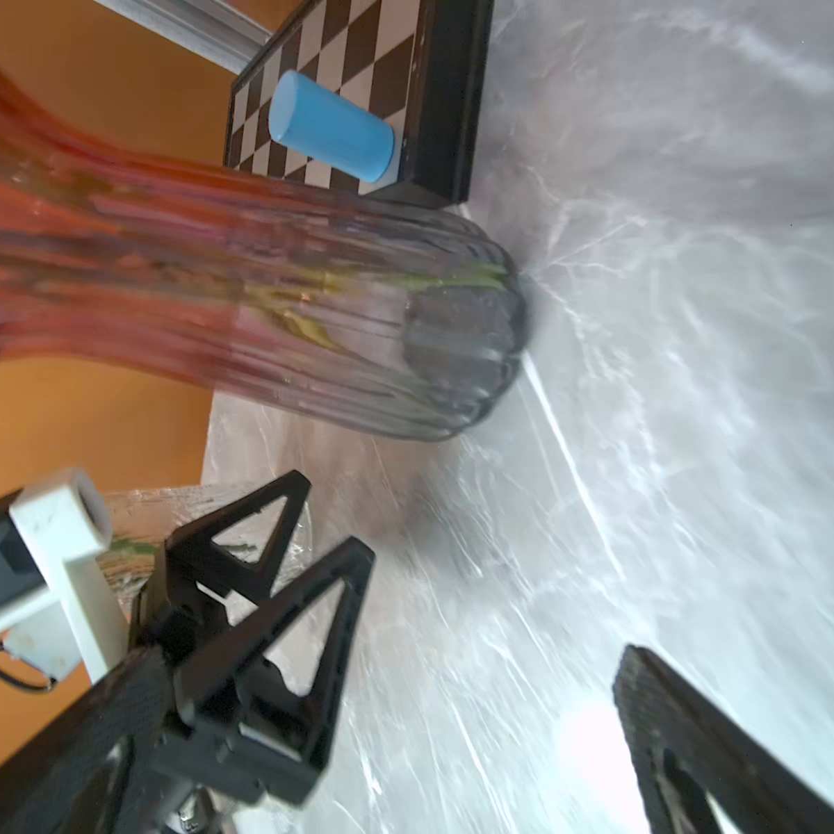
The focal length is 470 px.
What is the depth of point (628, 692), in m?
0.09
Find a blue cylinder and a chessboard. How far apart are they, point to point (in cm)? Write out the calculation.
Blue cylinder: pixel (323, 126), depth ≈ 22.1 cm
Chessboard: pixel (397, 53), depth ≈ 24.6 cm
Gap in the image plane ≈ 6.1 cm
Depth gap = 24.6 - 22.1 = 2.5 cm
Straight-line distance = √(gap in the image plane² + depth gap²) = √(6.1² + 2.5²) = 6.6 cm
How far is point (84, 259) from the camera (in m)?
0.12
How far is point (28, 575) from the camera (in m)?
0.17
